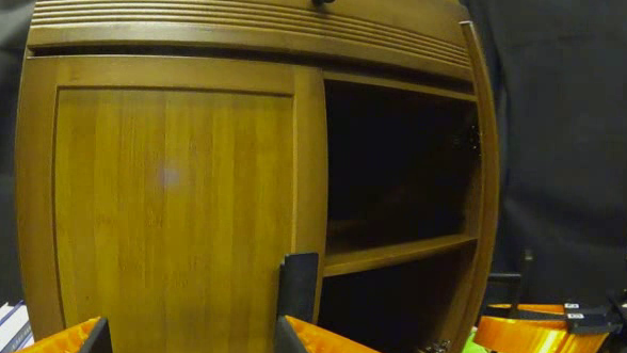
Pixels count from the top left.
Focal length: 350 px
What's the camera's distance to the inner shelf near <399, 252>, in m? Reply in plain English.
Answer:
The inner shelf near <399, 252> lies at roughly 0.392 m from the camera.
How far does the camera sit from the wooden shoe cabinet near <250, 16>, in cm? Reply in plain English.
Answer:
The estimated depth of the wooden shoe cabinet near <250, 16> from the camera is 28.4 cm.
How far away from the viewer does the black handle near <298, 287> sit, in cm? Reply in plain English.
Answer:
From the lens, the black handle near <298, 287> is about 29.8 cm away.
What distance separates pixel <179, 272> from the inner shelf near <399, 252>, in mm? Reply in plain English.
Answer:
Between pixel <179, 272> and the inner shelf near <399, 252>, the distance is 252 mm.
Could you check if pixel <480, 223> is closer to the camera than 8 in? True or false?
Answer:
false
